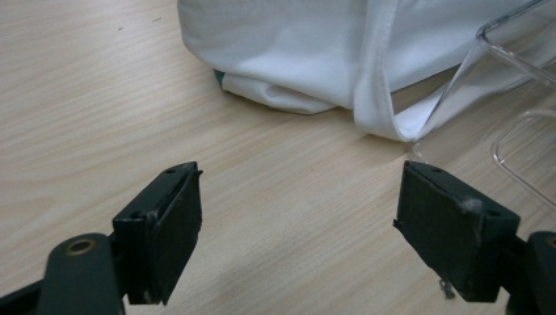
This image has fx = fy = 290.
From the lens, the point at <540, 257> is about 56 mm away.
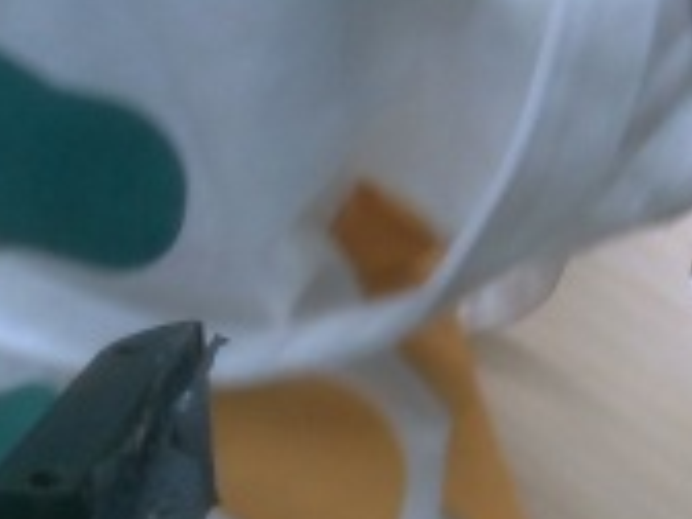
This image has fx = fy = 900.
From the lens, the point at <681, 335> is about 381 mm away.
